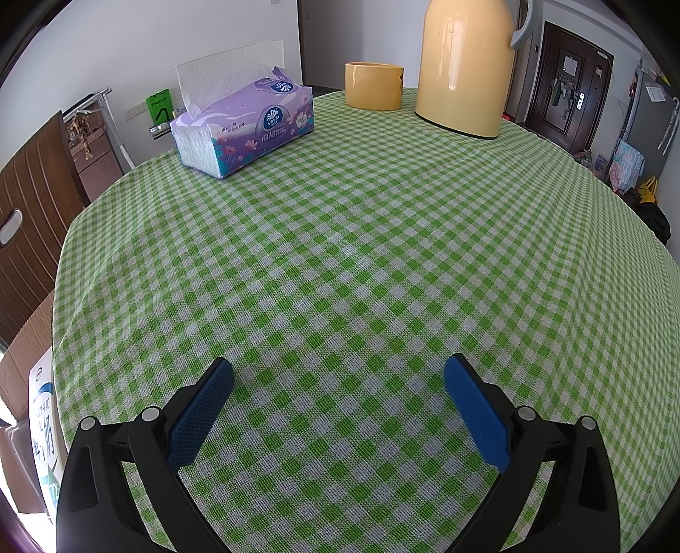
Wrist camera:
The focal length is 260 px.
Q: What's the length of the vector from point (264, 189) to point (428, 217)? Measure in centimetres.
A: roughly 12.4 centimetres
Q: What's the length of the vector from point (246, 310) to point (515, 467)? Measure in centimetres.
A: roughly 12.8 centimetres
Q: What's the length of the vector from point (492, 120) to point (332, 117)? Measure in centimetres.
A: roughly 22.1 centimetres
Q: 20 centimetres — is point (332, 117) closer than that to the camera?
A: no
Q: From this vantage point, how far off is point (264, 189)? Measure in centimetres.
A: roughly 19.0 centimetres
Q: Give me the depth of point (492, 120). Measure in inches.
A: roughly 10.1 inches
